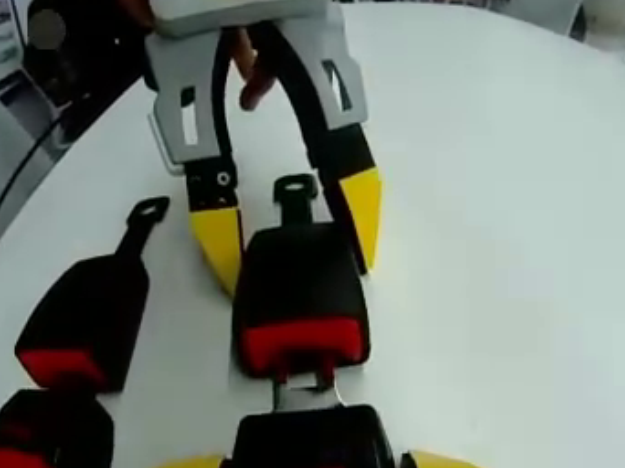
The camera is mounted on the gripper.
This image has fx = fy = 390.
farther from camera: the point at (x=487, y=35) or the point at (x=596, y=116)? The point at (x=487, y=35).
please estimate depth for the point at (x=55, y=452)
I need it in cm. 9.6 cm.
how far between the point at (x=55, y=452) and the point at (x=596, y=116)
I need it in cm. 59.7 cm.
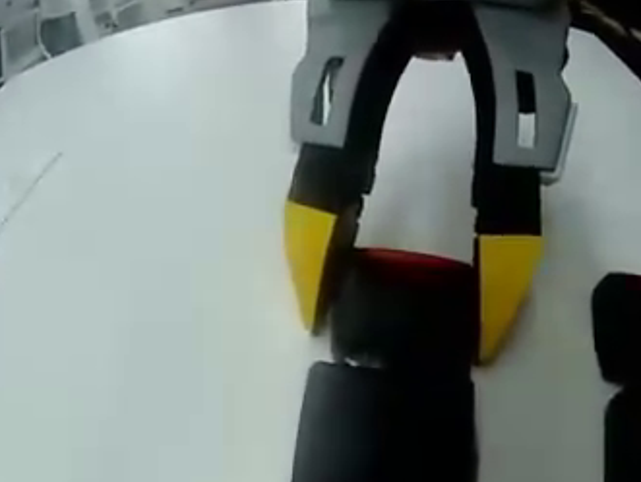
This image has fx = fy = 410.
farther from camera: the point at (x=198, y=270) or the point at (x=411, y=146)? The point at (x=411, y=146).
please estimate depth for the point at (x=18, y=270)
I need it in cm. 21.9 cm.
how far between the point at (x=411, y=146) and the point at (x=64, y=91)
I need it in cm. 49.2 cm.
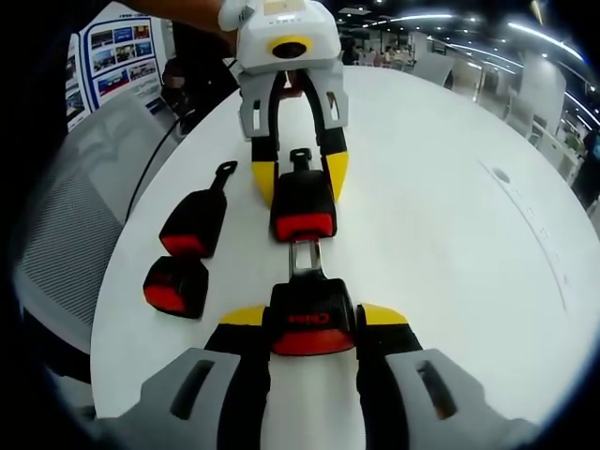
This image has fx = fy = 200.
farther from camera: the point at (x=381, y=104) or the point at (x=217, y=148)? The point at (x=381, y=104).
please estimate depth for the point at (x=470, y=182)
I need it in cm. 20.3 cm.
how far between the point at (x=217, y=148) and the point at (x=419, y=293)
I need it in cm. 35.6 cm.
